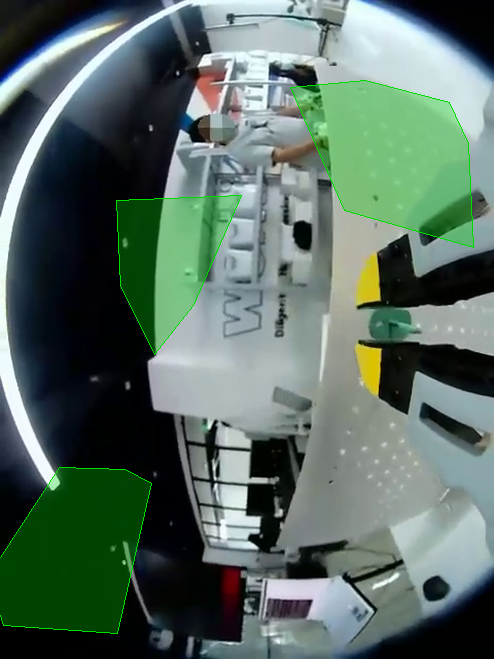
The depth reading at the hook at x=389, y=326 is 0.5 ft.
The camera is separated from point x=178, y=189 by 7.9 ft.
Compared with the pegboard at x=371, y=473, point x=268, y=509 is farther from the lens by 6.1 ft.
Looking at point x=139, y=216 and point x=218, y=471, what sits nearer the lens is point x=139, y=216.
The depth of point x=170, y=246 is 8.4 ft.
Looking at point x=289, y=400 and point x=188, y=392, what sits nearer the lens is point x=289, y=400.
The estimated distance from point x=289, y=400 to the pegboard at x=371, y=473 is 6.8 ft.
